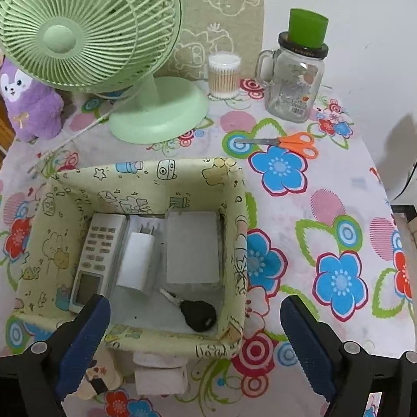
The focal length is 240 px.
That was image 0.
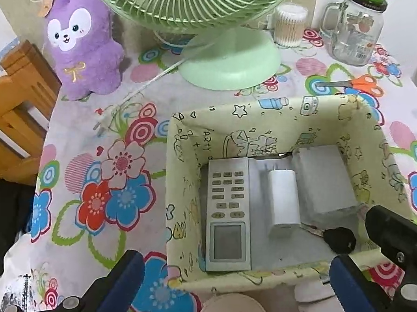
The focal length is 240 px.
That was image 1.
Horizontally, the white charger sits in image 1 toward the right.
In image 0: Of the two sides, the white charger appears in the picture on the left.
